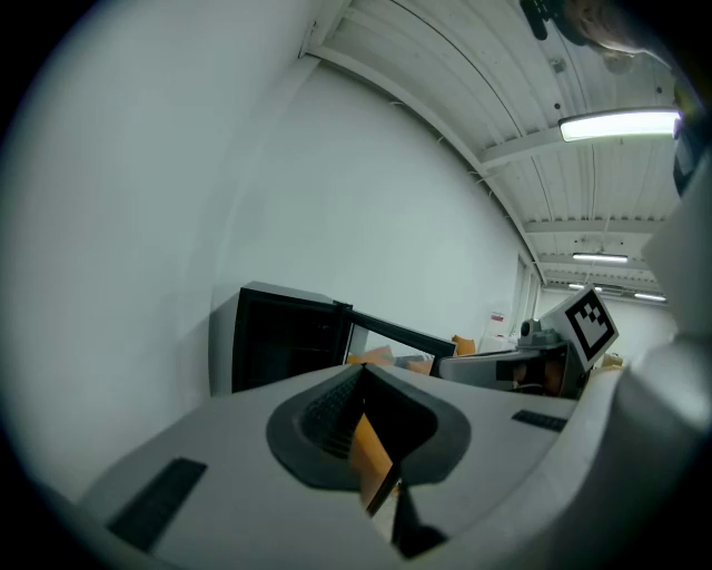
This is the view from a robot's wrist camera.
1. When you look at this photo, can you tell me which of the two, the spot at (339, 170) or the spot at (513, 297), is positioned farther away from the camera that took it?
The spot at (513, 297) is further away.
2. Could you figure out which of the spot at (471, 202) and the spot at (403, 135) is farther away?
Looks like the spot at (471, 202).
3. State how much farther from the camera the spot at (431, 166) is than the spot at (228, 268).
590 millimeters farther.
